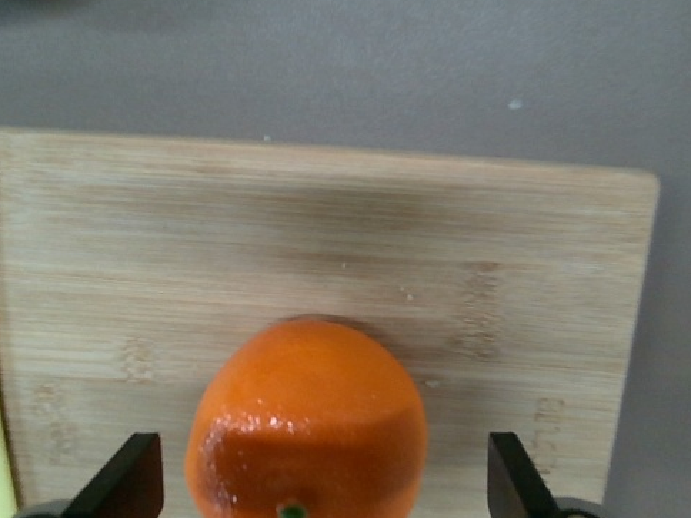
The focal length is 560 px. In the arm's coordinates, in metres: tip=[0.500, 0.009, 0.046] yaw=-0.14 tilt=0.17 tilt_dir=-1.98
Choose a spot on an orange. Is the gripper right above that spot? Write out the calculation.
Orange: at (307, 451)
Spot straight below the gripper: (326, 444)
Error right in the image ≈ -0.003 m
Error up in the image ≈ 0.008 m
Image right, in the arm's axes = (cos(yaw), sin(yaw)) = (cos(-0.14), sin(-0.14)) = (0.990, -0.140)
Image up, in the arm's axes = (-sin(yaw), cos(yaw)) = (0.140, 0.990)
Move = error right * image right + error up * image up = -0.003 * (0.990, -0.140) + 0.008 * (0.140, 0.990) = (-0.002, 0.008) m
Target = tip + move = (0.500, 0.009) + (-0.002, 0.008) = (0.498, 0.017) m
Length of the move = sqrt((-0.002)^2 + 0.008^2) = 0.008 m
Lined up (within 0.02 m)? 0.008 < 0.02, so yes
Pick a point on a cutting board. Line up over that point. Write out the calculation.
Cutting board: at (146, 254)
Spot straight below the gripper: (326, 444)
Error right in the image ≈ -0.065 m
Error up in the image ≈ 0.048 m
Image right, in the arm's axes = (cos(yaw), sin(yaw)) = (cos(-0.14), sin(-0.14)) = (0.990, -0.140)
Image up, in the arm's axes = (-sin(yaw), cos(yaw)) = (0.140, 0.990)
Move = error right * image right + error up * image up = -0.065 * (0.990, -0.140) + 0.048 * (0.140, 0.990) = (-0.058, 0.057) m
Target = tip + move = (0.500, 0.009) + (-0.058, 0.057) = (0.442, 0.066) m
Length of the move = sqrt((-0.058)^2 + 0.057^2) = 0.081 m
Lined up already (within 0.02 m)? 0.081 >= 0.02, so no
